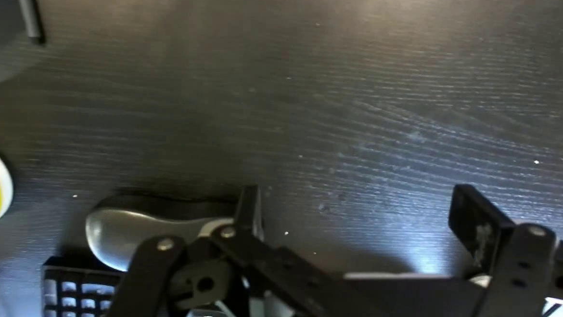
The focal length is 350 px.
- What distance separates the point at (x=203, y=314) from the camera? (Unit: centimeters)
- 39.1 centimeters
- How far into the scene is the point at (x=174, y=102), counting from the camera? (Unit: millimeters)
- 330 millimeters
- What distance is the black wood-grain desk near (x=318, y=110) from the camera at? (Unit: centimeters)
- 33.8 centimeters
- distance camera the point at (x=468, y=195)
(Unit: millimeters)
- 144 millimeters
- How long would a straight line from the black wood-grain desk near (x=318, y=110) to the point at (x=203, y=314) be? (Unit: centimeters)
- 25.7 centimeters
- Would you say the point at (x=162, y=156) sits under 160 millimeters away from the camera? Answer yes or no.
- no
